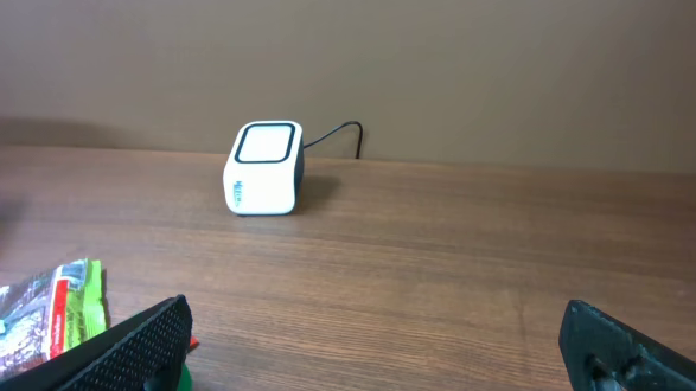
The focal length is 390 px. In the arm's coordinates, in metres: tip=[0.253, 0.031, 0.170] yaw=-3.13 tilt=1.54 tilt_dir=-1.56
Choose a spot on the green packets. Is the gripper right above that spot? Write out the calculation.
Green packets: pixel (53, 308)
Where the gripper would land: below the picture
Offset right in the picture ≈ -0.270 m
Offset up in the picture ≈ 0.164 m
Picture right, in the arm's axes = (cos(yaw), sin(yaw)) = (cos(-3.13), sin(-3.13)) = (-1.000, -0.012)
Picture up, in the arm's axes = (-sin(yaw), cos(yaw)) = (0.012, -1.000)
Move = offset right × picture right + offset up × picture up = -0.270 × (-1.000, -0.012) + 0.164 × (0.012, -1.000) = (0.272, -0.161) m
Goal = tip + move = (0.253, 0.031) + (0.272, -0.161) = (0.525, -0.130) m
Distance to move = √(0.272² + (-0.161)²) = 0.316 m
Lined up (within 0.02 m)? 0.316 ≥ 0.02, so no
